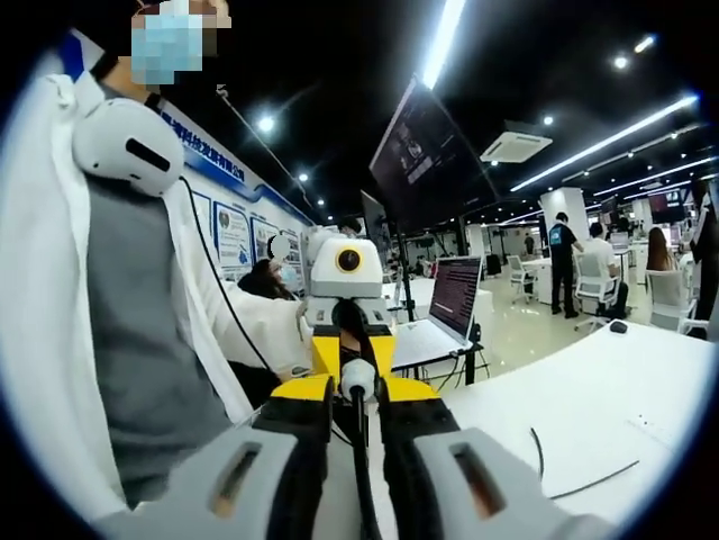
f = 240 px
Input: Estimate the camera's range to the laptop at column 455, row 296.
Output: Depth: 27.3 inches.
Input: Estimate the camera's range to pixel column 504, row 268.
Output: Depth: 185.7 inches.
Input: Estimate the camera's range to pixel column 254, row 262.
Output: Depth: 95.2 inches.
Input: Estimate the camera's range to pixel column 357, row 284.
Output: Depth: 9.8 inches.
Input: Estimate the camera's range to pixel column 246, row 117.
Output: Depth: 74.8 inches.
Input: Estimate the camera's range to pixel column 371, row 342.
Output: Depth: 6.8 inches.
